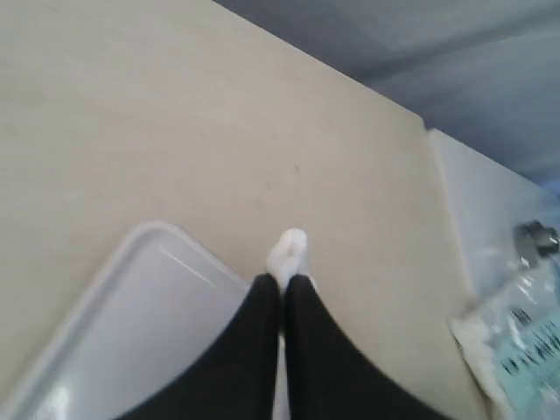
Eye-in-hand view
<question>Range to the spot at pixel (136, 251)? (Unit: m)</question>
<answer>0.303</answer>
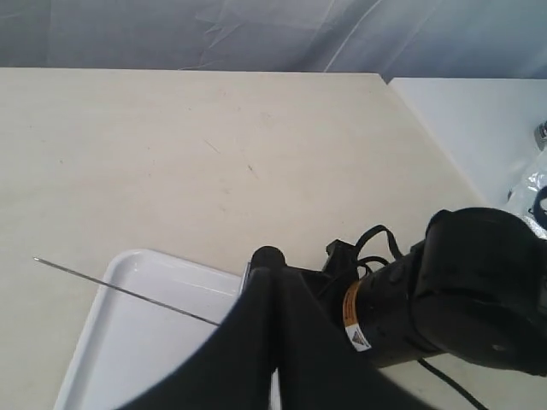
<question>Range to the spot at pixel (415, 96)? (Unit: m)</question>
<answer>0.916</answer>
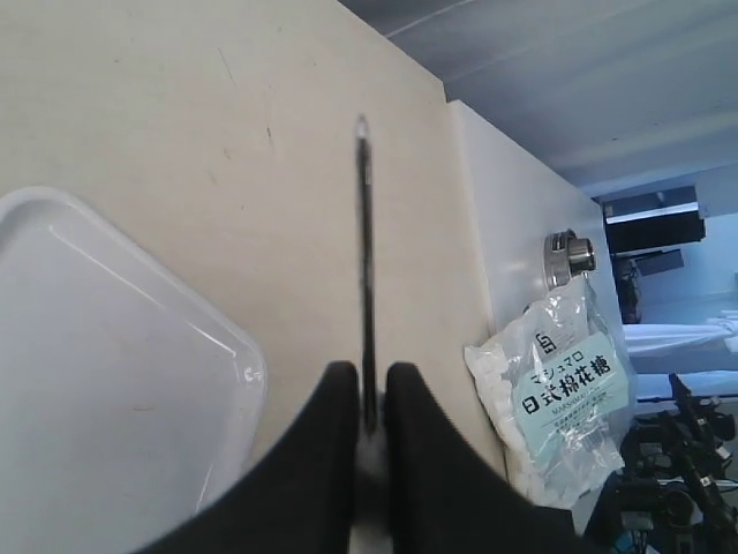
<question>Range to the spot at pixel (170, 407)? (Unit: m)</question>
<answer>0.317</answer>
